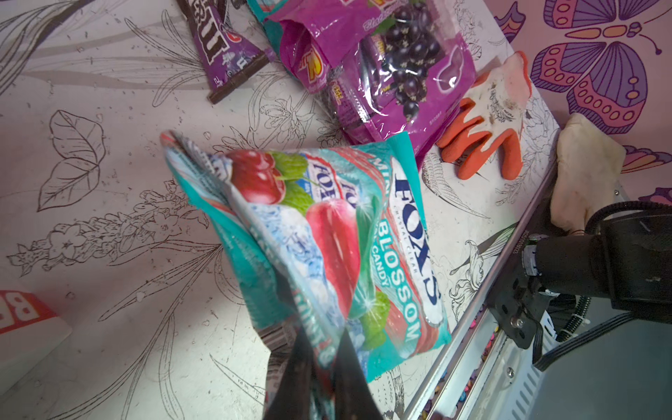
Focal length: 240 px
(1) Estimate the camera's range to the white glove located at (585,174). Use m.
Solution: about 0.370m
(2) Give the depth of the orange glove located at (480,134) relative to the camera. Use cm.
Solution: about 29.5cm
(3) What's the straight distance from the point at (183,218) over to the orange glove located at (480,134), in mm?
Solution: about 338mm
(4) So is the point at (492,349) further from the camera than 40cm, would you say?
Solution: nope
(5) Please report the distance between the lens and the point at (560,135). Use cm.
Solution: about 38.8cm
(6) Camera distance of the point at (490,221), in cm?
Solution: about 30.2cm
